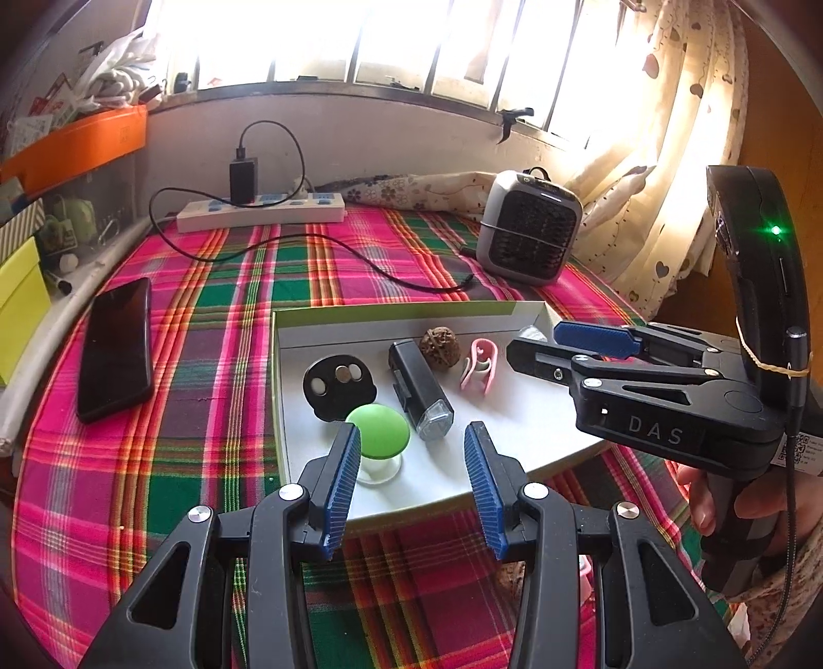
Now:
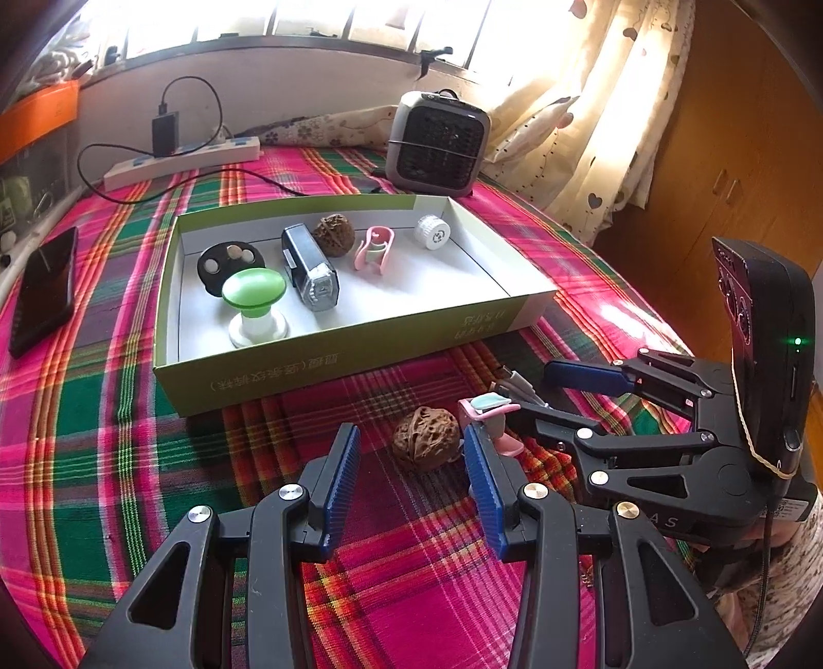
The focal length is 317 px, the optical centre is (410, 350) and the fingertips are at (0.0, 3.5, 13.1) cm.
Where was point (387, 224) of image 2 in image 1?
[488, 334]
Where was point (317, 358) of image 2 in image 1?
[440, 510]
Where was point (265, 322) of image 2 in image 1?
[384, 461]
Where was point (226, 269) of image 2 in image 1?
[333, 390]
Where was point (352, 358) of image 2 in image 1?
[468, 504]
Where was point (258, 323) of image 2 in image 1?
[378, 462]
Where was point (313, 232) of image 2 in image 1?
[421, 347]
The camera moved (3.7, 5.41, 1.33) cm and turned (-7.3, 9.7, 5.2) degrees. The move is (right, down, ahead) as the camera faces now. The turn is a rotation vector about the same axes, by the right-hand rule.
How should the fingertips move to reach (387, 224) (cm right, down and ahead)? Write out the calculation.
In image 1: (488, 334)
Lens distortion: too large to triangulate
Estimated depth ≈ 26.8 cm
Right of the camera ≈ -2.1 cm
Down from the camera ≈ -11.2 cm
From the fingertips = (right, down, depth) - fingertips = (-2.1, -11.2, 26.8) - (0.0, 3.5, 13.1) = (-2.1, -14.7, 13.7) cm
Between the fingers? no
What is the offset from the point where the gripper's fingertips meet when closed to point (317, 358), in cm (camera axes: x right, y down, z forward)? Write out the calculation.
In image 1: (440, 510)
Lens distortion: too large to triangulate
Estimated depth ≈ 13.4 cm
Right of the camera ≈ -4.1 cm
Down from the camera ≈ 0.4 cm
From the fingertips = (right, down, depth) - fingertips = (-4.1, 0.4, 13.4) - (0.0, 3.5, 13.1) = (-4.1, -3.1, 0.3) cm
Between the fingers? no
